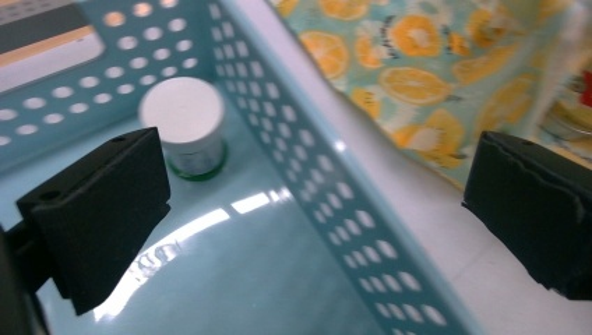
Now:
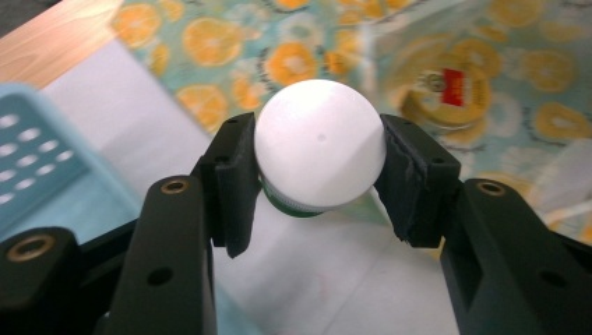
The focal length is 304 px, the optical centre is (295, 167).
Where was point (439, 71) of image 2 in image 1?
[579, 73]
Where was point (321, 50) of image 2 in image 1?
[447, 31]
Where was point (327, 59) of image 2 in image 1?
[451, 40]
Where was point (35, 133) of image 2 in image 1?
[180, 25]
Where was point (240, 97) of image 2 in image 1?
[362, 54]
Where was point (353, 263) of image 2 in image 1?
[461, 246]
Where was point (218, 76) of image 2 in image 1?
[343, 29]
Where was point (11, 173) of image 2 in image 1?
[143, 63]
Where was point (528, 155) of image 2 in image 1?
out of view
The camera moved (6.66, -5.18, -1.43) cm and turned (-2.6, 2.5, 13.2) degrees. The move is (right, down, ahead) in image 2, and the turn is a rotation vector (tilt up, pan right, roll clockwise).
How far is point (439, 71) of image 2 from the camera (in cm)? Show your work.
Match in image 1: (579, 73)
Lens distortion: small
With the camera's turn undone = (579, 73) rotated by (2.6, -2.5, -13.2) degrees = (531, 1)
Shift in x = 531 - 439 = 92 px
Pixels from centre = 531 - 295 = 236 px
Depth = (focal length * move right - pixels from centre * move ahead) / shift = (304 * 6.66 - 236 * (-1.43)) / 92 = (2024.64 - (-337.48)) / 92 = 2362.12 / 92 = 25.7 cm
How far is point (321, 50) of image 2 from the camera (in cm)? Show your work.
Match in image 1: (447, 31)
Lens distortion: small
With the camera's turn undone = (447, 31) rotated by (2.6, -2.5, -13.2) degrees = (398, -13)
Shift in x = 398 - 321 = 77 px
Pixels from centre = 398 - 295 = 103 px
Depth = (focal length * move right - pixels from centre * move ahead) / shift = (304 * 6.66 - 103 * (-1.43)) / 77 = (2024.64 - (-147.29)) / 77 = 2171.93 / 77 = 28.2 cm
